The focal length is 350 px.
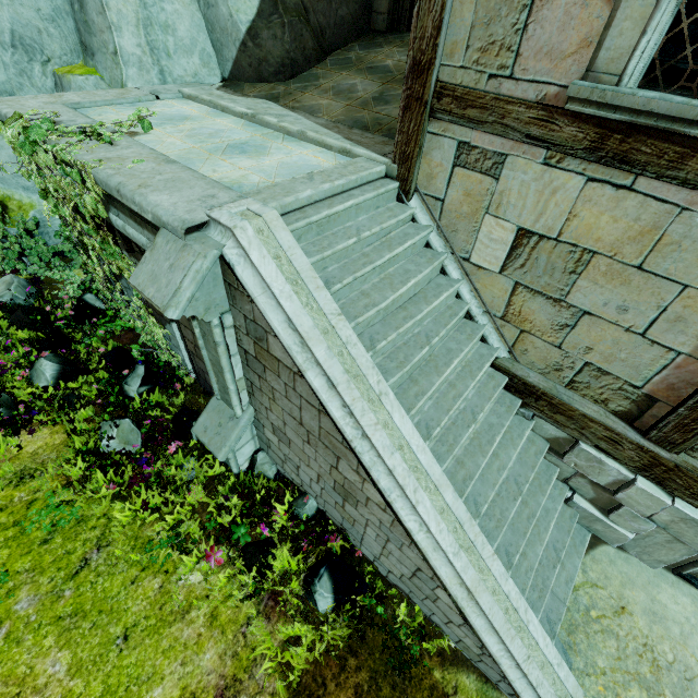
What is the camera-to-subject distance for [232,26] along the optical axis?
20.5 feet

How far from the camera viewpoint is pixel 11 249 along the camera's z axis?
786 centimetres

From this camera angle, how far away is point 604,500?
15.1 ft

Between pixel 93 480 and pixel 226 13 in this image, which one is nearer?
pixel 93 480

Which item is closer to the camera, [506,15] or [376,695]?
[506,15]

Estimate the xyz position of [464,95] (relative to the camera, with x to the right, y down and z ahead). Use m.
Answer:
(1.16, -2.55, 3.52)

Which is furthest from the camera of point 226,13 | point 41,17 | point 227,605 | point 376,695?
point 41,17

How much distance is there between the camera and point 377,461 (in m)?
3.26

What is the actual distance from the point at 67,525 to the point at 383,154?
6.26 metres

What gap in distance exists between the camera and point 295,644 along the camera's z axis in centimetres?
400

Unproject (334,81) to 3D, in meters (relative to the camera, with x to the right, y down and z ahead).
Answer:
(-0.27, -4.97, 6.48)

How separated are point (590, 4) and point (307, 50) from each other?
5.81 m

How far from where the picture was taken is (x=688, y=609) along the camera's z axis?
14.5 ft

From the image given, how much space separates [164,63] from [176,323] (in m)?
5.12

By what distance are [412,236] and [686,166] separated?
2436 millimetres

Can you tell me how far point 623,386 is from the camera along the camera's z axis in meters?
3.97

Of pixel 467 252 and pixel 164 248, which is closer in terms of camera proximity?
pixel 164 248

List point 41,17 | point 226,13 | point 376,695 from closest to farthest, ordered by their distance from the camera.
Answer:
point 376,695, point 226,13, point 41,17

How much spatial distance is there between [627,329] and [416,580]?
11.5 feet

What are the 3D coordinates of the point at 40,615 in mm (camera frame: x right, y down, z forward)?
(-3405, 2947, 3857)

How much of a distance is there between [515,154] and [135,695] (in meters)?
6.77

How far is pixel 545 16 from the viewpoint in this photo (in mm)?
2879

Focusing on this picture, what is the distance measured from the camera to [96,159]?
12.3 feet
